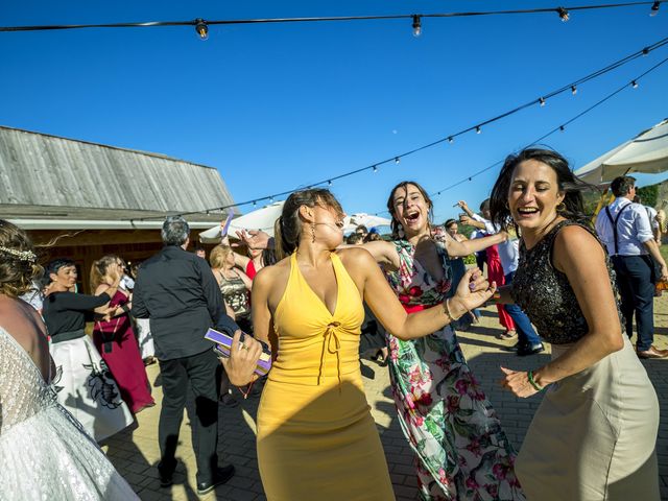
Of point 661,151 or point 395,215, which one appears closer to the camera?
point 395,215

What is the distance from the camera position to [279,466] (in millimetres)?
1783

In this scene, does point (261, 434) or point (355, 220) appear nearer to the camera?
point (261, 434)

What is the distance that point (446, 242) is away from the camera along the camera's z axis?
122 inches

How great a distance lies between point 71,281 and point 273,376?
3.70 metres

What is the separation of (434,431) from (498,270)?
5.11 metres

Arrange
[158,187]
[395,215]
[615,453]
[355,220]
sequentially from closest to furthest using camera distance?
[615,453] < [395,215] < [355,220] < [158,187]

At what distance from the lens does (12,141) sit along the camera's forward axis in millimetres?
10492

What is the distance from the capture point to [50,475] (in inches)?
68.9

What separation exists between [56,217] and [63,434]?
7.55 meters

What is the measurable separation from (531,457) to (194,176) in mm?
14924

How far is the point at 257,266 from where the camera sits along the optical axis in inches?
227

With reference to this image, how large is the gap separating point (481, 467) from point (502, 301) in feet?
3.58

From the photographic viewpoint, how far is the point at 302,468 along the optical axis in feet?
5.79

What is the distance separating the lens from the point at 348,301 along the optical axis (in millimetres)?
1878

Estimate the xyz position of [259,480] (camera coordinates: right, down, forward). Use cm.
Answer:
(-67, 205, 344)

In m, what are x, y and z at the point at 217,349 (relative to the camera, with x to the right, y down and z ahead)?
(-0.50, 0.43, 1.67)

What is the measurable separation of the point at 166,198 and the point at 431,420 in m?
12.6

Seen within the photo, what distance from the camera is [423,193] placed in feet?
10.6

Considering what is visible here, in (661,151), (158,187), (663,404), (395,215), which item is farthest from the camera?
(158,187)

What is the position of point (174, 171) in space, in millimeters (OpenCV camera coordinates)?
(-5901, -2921, 14289)

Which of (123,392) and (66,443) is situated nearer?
(66,443)

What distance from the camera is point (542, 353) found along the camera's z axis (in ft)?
19.5
